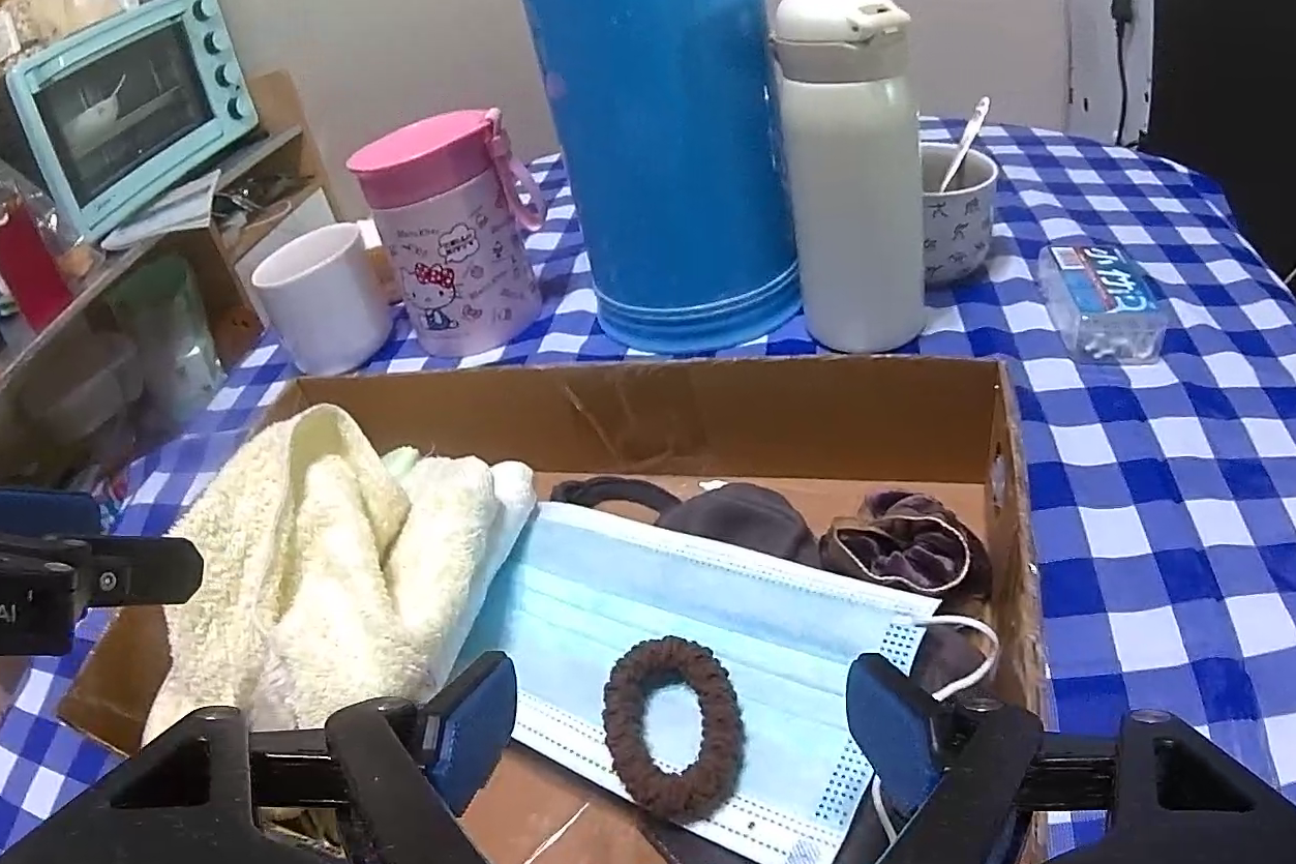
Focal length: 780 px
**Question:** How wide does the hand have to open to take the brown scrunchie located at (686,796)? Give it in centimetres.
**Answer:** I'd say 4.0 centimetres.

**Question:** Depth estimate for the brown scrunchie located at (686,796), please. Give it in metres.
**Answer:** 0.205 metres, roughly.

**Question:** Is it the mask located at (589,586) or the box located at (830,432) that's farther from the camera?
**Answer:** Looks like the box.

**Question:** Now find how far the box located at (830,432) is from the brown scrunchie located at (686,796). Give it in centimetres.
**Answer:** Straight line: 16.2 centimetres.

